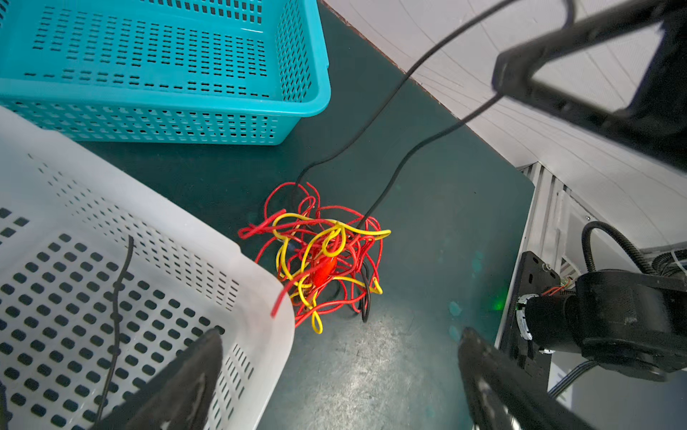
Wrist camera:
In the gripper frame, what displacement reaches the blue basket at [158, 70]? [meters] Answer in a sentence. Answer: The TCP reaches the blue basket at [158, 70] after a tool-frame translation of 0.230 m left, 0.095 m up and 0.284 m forward.
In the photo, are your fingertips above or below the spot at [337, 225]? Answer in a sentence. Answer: The fingertips appear below the spot at [337, 225] in the photo.
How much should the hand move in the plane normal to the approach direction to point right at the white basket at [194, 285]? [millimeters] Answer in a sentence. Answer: The sideways and vertical offset from the gripper's axis to the white basket at [194, 285] is 130 mm left and 68 mm down.
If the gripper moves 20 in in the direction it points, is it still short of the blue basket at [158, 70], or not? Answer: no
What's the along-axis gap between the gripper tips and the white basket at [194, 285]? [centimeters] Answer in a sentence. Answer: The forward offset of the white basket at [194, 285] from the gripper's fingertips along the gripper's axis is 10.1 cm.
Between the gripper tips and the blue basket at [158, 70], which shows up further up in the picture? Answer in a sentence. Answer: The blue basket at [158, 70] is further up in the picture.
